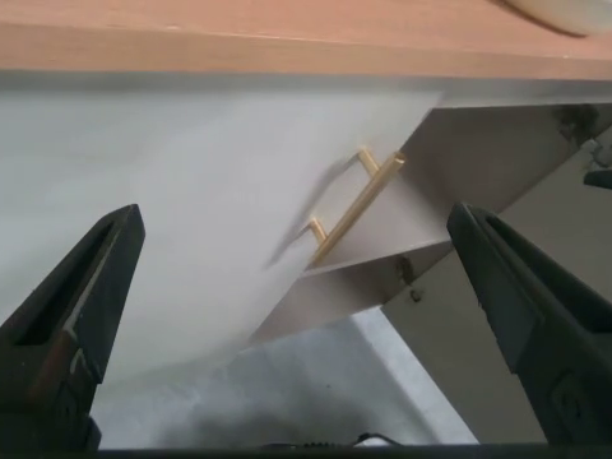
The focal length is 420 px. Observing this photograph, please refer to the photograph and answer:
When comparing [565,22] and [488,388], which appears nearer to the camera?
[565,22]

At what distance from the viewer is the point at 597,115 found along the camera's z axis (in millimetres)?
555

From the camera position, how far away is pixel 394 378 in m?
1.03

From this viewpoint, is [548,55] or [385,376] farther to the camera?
[385,376]

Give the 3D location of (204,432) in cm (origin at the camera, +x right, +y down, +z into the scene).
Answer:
(-19.6, 39.2, 77.9)

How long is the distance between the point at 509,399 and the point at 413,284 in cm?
27.4

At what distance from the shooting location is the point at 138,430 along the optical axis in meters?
0.73

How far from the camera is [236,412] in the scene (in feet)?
2.71

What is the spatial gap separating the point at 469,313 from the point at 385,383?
1.020 feet

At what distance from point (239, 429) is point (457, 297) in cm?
49.9

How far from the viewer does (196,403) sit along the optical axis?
79.7 centimetres

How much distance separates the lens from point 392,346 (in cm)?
107.5

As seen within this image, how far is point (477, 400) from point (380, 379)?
22.0 cm

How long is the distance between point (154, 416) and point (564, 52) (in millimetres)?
799

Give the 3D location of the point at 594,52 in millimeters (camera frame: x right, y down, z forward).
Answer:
(224, -138, 345)

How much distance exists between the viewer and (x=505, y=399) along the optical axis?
2.708 feet

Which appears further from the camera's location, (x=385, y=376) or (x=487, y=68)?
(x=385, y=376)

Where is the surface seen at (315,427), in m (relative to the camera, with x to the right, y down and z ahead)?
(0.019, 0.423, 0.883)

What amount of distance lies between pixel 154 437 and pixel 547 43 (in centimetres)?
80.4

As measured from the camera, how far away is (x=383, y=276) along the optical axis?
3.169 feet

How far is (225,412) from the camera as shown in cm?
81.4
